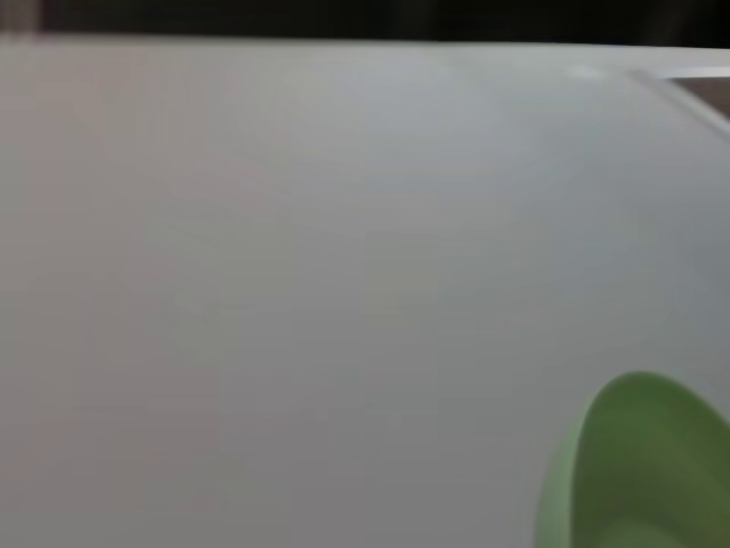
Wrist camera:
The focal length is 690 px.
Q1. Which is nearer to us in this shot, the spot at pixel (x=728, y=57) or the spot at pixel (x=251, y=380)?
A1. The spot at pixel (x=251, y=380).

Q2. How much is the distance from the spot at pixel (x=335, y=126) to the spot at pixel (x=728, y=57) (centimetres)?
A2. 94.7 centimeters.

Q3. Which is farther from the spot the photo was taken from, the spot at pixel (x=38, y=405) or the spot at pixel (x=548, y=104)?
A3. The spot at pixel (x=548, y=104).

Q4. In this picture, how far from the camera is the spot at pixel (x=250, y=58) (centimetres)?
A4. 91.1 centimeters.

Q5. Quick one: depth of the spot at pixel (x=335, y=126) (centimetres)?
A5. 83.9 centimeters.

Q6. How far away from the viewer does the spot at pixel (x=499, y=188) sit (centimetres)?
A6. 82.2 centimeters.

